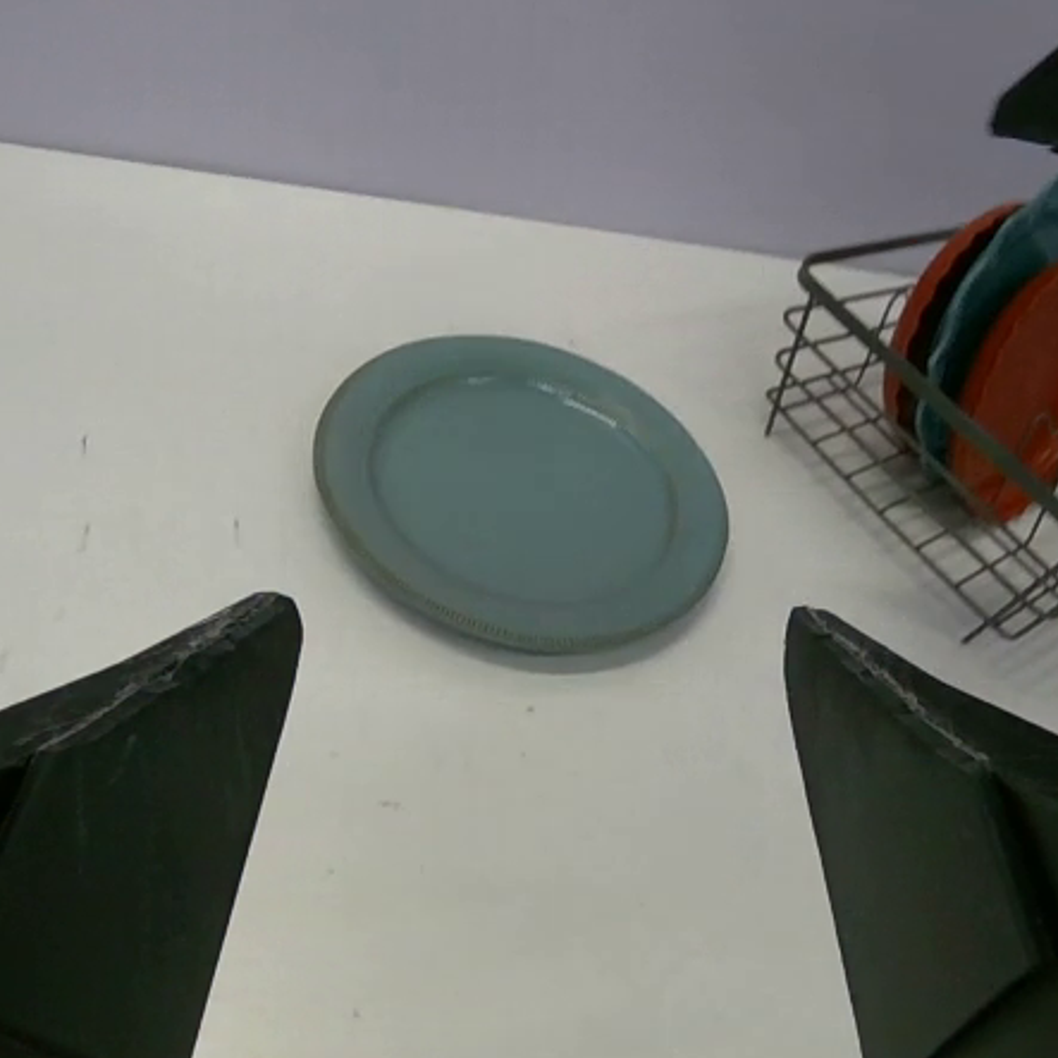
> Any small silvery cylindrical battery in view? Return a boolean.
False
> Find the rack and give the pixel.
[1049, 497]
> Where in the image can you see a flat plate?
[538, 631]
